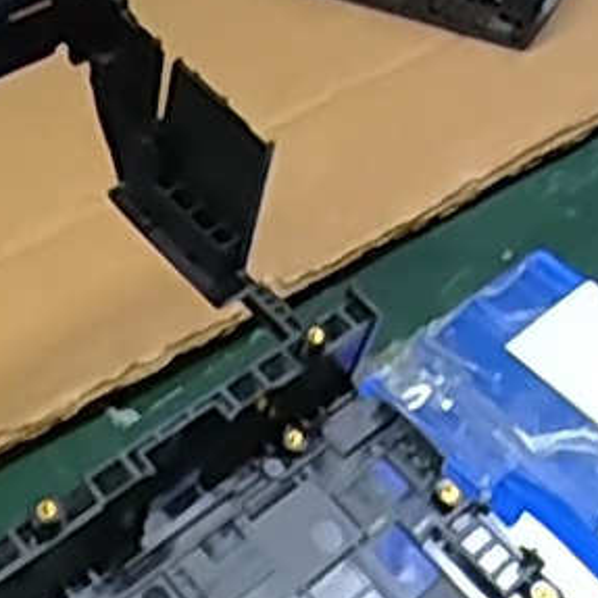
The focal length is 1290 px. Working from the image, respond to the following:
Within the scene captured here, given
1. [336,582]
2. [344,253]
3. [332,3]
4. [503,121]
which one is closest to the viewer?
[336,582]

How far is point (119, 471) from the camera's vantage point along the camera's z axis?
0.568ft

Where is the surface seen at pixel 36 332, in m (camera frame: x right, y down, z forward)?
(-0.059, 0.007, 0.291)

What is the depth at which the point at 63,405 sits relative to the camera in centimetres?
28.1

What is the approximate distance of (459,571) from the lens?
0.196 m

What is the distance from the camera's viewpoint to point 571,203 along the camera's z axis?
0.335m

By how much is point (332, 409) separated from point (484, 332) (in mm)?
101

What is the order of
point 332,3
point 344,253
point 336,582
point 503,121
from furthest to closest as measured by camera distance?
1. point 332,3
2. point 503,121
3. point 344,253
4. point 336,582

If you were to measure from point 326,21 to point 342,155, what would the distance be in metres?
0.060

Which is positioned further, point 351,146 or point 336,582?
point 351,146

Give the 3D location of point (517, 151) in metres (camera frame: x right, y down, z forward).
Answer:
(0.057, -0.038, 0.334)

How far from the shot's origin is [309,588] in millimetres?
188

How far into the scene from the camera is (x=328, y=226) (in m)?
0.312

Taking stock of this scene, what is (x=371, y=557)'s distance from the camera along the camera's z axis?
0.194m

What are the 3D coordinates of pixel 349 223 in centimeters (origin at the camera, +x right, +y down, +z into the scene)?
(1.2, -1.8, 31.3)

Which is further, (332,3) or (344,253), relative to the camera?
(332,3)

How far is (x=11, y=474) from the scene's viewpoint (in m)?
0.280

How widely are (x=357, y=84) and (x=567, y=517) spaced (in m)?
0.135

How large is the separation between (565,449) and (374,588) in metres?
0.101

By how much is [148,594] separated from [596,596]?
10.8cm

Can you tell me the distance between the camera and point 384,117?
0.341 m

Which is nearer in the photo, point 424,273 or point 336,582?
point 336,582
